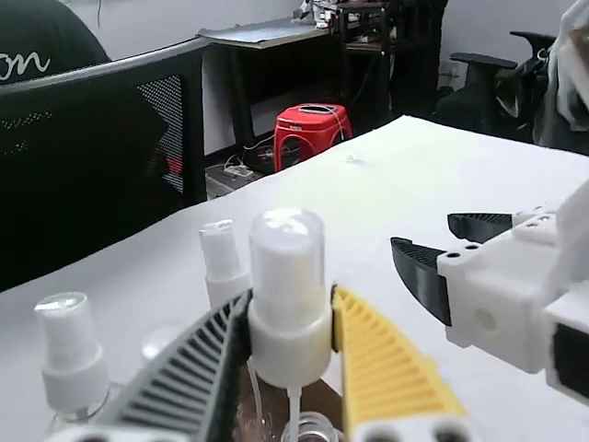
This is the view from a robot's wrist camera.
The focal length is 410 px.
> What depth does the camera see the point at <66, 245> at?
52.5 centimetres, roughly.
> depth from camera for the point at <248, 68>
Around 204.1 centimetres.
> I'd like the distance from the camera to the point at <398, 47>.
About 185.8 centimetres from the camera.
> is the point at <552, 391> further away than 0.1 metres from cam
yes
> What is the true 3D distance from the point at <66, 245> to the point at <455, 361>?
Roughly 46.6 centimetres.
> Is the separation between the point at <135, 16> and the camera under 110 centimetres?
no
